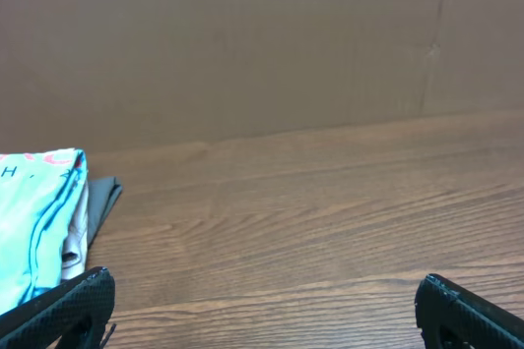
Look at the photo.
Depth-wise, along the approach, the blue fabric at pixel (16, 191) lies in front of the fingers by 21.5 cm.
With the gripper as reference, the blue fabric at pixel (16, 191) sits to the left.
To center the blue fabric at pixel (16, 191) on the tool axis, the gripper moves 26.1 cm to the left and 8.9 cm down.
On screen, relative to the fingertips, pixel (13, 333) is lower.
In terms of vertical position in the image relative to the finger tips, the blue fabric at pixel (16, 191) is further up.
